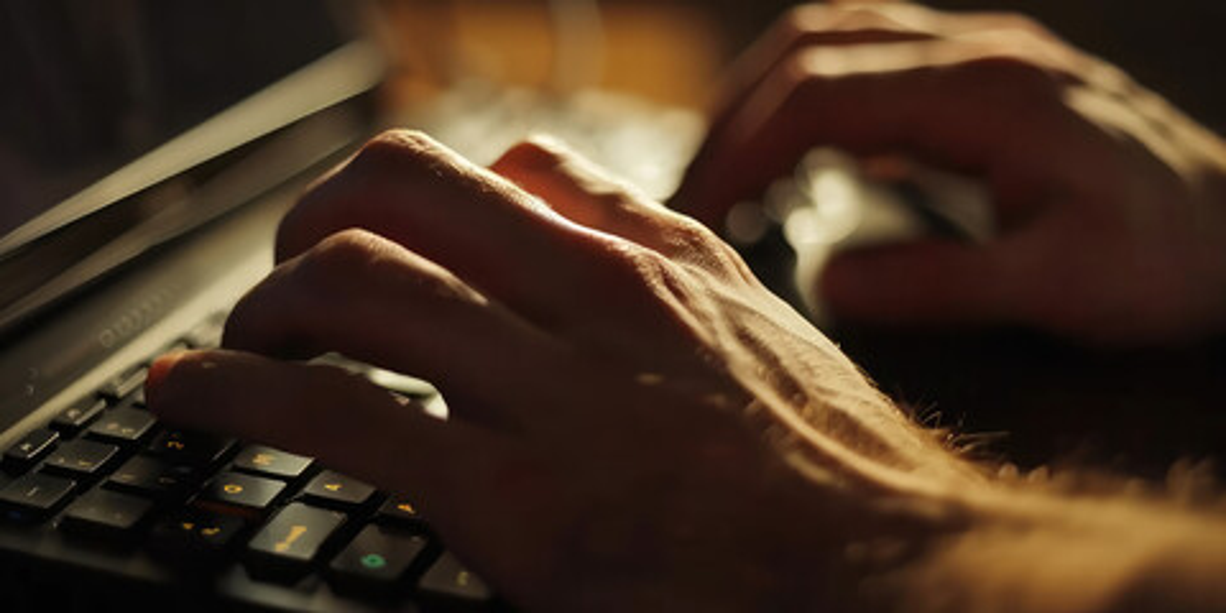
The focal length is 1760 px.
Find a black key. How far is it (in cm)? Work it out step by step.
Position in the image: (376, 560)
Edge pixels: (333, 578), (427, 542)
Apparent size = √((427 - 333)² + (578 - 542)²) = 101 px
True size ≈ 1.6 cm
Distance from the camera = focal length × true size / apparent size = 1760 × 1.6 / 101 = 27.9 cm
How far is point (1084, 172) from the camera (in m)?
0.394
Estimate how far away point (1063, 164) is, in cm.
39.5
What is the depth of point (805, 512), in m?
0.282
